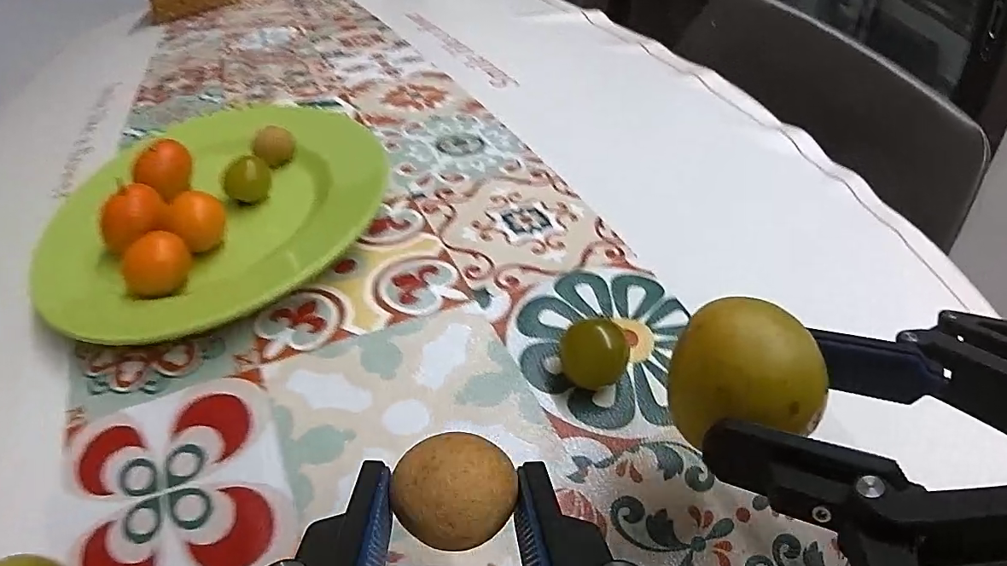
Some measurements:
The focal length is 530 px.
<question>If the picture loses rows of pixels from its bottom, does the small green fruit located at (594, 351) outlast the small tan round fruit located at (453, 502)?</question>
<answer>Yes.</answer>
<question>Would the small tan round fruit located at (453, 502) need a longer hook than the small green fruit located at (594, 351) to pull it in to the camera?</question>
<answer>No.</answer>
